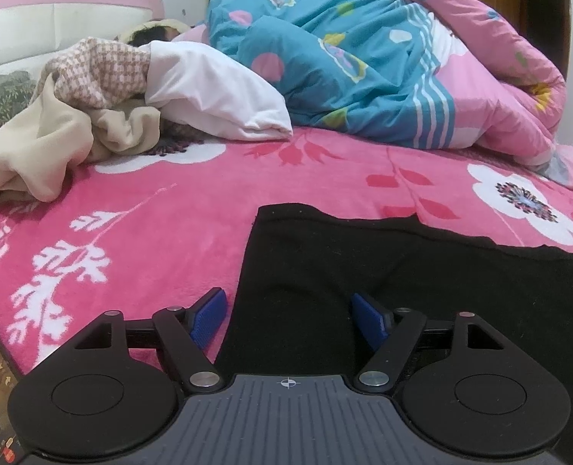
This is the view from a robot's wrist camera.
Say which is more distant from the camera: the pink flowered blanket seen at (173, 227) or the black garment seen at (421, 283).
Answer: The pink flowered blanket.
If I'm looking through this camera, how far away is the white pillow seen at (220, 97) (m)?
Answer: Its depth is about 0.357 meters.
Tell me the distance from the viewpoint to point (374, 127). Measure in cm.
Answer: Approximately 44.3 centimeters.
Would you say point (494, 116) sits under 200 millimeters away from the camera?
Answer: nope
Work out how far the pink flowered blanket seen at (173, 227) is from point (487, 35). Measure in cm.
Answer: Somewhere around 84.6 centimeters.
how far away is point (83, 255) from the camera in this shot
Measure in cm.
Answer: It's about 16.3 centimeters away.
